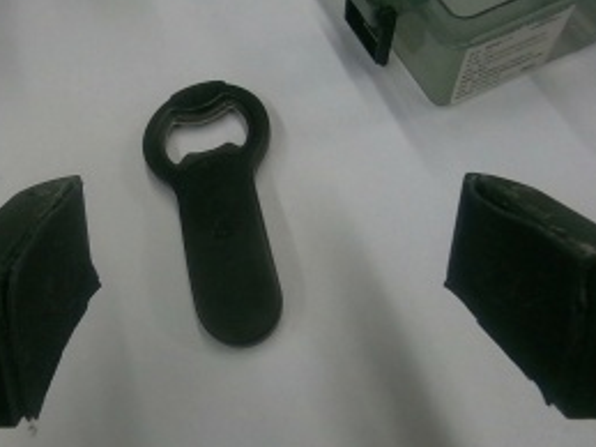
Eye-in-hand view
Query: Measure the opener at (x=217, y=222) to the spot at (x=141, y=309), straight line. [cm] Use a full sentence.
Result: The straight-line distance between the opener at (x=217, y=222) and the spot at (x=141, y=309) is 3.7 cm.
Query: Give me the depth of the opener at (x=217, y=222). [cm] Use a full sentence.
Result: Looking through the camera, the opener at (x=217, y=222) is about 15.4 cm away.
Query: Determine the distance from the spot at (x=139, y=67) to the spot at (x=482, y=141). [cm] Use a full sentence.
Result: The direct distance between the spot at (x=139, y=67) and the spot at (x=482, y=141) works out to 13.3 cm.
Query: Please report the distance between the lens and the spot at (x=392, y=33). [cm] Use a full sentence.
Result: The spot at (x=392, y=33) appears at a camera distance of 17.1 cm.
